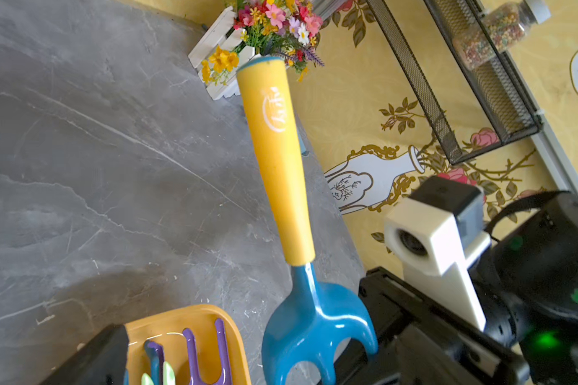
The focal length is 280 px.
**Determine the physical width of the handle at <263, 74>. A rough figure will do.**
2 cm

